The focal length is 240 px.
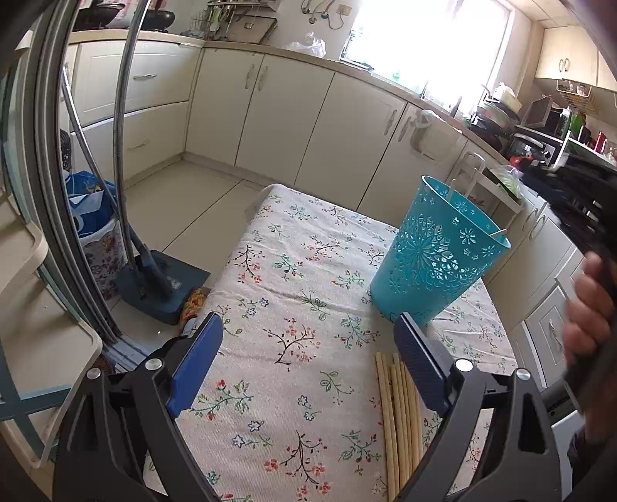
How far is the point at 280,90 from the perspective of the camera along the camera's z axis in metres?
0.979

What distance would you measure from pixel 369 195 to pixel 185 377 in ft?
4.165

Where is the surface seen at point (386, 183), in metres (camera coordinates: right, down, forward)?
(0.416, -0.354, 1.164)

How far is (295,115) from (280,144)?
0.585 ft

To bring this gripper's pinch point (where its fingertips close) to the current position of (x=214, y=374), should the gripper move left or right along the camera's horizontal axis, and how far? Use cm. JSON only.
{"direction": "left", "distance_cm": 7.3}

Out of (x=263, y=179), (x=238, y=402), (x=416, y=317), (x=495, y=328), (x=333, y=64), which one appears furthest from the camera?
(x=263, y=179)

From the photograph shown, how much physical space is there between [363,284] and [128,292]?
0.625 metres

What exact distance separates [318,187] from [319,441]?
1225mm

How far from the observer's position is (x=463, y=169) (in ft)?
3.019

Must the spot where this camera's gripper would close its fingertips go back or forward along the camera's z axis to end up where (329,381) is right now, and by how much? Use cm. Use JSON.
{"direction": "forward", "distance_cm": 6.2}

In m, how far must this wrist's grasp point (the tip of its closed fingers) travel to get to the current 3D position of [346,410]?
0.119

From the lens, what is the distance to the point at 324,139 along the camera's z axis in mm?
1098

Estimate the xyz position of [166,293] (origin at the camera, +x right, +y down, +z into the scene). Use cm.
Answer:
(-39.1, 11.8, 57.0)

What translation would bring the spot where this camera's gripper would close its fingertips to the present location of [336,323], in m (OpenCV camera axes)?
(0.032, 0.044, 0.118)

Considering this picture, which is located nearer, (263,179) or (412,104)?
(412,104)

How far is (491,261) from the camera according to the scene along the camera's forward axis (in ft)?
0.623

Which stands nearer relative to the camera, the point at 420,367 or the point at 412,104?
the point at 420,367

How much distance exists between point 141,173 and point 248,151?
607 millimetres

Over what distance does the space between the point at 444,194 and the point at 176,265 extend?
0.768 m

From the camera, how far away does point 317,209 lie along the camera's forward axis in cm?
41.9

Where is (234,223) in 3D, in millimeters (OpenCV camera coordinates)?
(-324, -123, 1029)

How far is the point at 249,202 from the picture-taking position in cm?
118.3

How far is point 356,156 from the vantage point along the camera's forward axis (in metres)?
1.118

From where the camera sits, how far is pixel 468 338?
293mm

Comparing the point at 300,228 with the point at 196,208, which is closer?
the point at 300,228

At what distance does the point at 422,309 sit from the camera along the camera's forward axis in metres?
0.246

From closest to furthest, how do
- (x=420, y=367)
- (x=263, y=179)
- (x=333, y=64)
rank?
1. (x=420, y=367)
2. (x=333, y=64)
3. (x=263, y=179)
